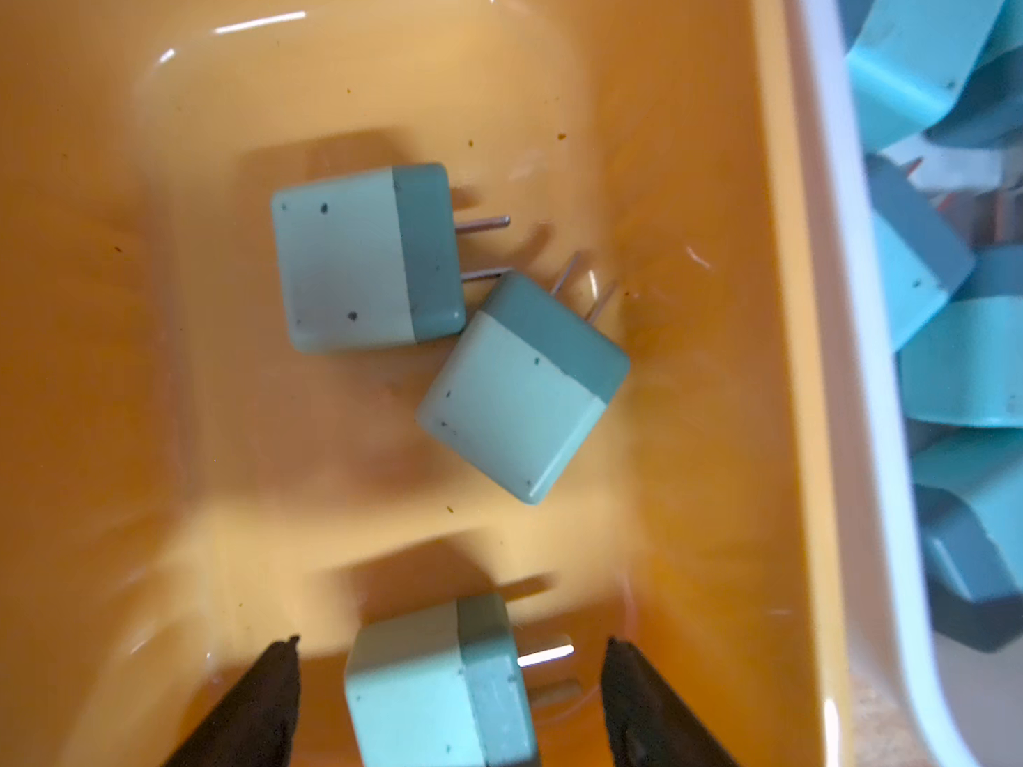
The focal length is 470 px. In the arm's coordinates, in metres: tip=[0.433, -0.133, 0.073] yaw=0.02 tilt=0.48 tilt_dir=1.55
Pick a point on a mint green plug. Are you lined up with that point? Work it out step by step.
Mint green plug: pixel (433, 707)
Spot straight below the gripper: (440, 572)
Offset right in the image ~ -0.002 m
Offset up in the image ~ -0.024 m
Image right, in the arm's axes = (cos(yaw), sin(yaw)) = (cos(0.02), sin(0.02)) = (1.000, 0.020)
Image up, in the arm's axes = (-sin(yaw), cos(yaw)) = (-0.020, 1.000)
Move = offset right * image right + offset up * image up = -0.002 * (1.000, 0.020) + (-0.024) * (-0.020, 1.000) = (-0.002, -0.024) m
New position = tip + move = (0.433, -0.133) + (-0.002, -0.024) = (0.431, -0.157) m
Length of the move = sqrt((-0.002)**2 + (-0.024)**2) = 0.024 m
Lined up (within 0.02 m)? 0.024 >= 0.02, so no
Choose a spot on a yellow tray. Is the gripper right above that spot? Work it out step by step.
Yellow tray: pixel (56, 354)
Spot straight below the gripper: (440, 572)
Offset right in the image ~ -0.089 m
Offset up in the image ~ 0.061 m
Image right, in the arm's axes = (cos(yaw), sin(yaw)) = (cos(0.02), sin(0.02)) = (1.000, 0.020)
Image up, in the arm's axes = (-sin(yaw), cos(yaw)) = (-0.020, 1.000)
Move = offset right * image right + offset up * image up = -0.089 * (1.000, 0.020) + 0.061 * (-0.020, 1.000) = (-0.090, 0.059) m
New position = tip + move = (0.433, -0.133) + (-0.090, 0.059) = (0.343, -0.074) m
Length of the move = sqrt((-0.090)**2 + 0.059**2) = 0.108 m
Lined up (within 0.02 m)? 0.108 >= 0.02, so no
